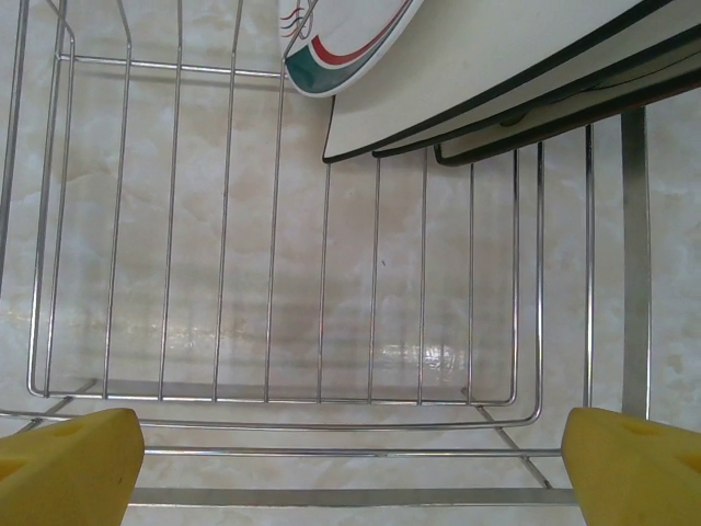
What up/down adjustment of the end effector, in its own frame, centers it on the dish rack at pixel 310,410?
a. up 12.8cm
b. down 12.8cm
b.
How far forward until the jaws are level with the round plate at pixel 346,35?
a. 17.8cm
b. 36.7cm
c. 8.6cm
a.
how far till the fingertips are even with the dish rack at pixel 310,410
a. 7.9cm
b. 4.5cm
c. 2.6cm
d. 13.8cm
d.
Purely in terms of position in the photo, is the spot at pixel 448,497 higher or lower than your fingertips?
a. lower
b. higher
a.
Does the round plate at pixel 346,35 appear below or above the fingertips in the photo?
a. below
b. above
b.
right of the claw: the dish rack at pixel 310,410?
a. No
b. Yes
a.
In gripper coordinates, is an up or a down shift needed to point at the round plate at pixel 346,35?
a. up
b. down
a.
